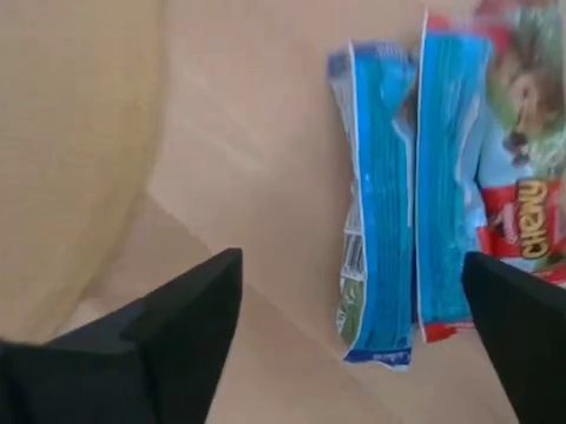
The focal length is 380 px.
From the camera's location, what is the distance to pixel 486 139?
0.493ft

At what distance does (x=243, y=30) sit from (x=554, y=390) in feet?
0.54

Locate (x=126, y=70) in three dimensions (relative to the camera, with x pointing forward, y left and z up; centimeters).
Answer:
(16.2, 6.3, 5.8)

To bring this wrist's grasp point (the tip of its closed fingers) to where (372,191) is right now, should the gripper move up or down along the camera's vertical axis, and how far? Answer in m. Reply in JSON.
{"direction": "up", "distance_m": 0.026}

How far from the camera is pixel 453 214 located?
142mm

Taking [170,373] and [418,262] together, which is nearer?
[170,373]

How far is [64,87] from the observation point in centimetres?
16.1

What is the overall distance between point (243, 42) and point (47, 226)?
11.0cm

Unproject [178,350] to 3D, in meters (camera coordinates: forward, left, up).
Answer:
(0.071, 0.019, -0.025)

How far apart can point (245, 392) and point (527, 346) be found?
4.72 inches

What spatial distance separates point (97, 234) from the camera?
0.16 metres

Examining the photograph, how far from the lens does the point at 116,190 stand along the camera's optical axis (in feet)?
0.53

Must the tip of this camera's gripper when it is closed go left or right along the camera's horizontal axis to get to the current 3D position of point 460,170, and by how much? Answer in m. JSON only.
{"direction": "right", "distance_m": 0.048}

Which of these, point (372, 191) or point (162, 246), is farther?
point (162, 246)

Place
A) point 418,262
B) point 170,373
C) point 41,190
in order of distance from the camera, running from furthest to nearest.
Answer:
point 41,190
point 418,262
point 170,373

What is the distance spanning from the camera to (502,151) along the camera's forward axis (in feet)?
0.48

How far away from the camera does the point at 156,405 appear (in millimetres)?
64

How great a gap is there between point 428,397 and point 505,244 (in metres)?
0.08

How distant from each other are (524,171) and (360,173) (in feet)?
0.22

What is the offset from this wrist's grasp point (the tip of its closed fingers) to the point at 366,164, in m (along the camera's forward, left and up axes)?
(0.034, -0.010, 0.036)

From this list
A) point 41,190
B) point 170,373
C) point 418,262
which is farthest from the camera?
point 41,190

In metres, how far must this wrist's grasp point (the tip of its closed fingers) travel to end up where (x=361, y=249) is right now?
0.04

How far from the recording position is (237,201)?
0.16 meters

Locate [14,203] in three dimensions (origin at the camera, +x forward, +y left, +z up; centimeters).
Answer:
(16.0, 10.5, 0.4)

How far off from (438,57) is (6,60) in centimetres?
17.1

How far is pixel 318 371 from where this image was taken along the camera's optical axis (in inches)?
6.40
